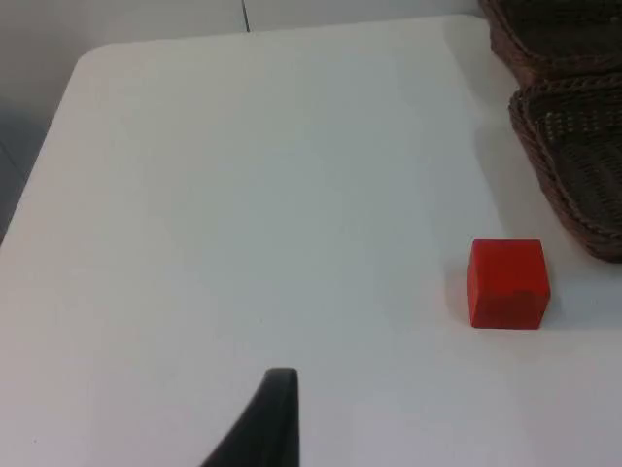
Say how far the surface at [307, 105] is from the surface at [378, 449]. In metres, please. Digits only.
0.387

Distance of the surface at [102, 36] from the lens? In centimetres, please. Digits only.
74.7

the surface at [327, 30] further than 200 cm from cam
No.

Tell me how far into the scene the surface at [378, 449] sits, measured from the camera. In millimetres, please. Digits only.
404

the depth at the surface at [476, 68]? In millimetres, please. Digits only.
671

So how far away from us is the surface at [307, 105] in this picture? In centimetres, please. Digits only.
65.5

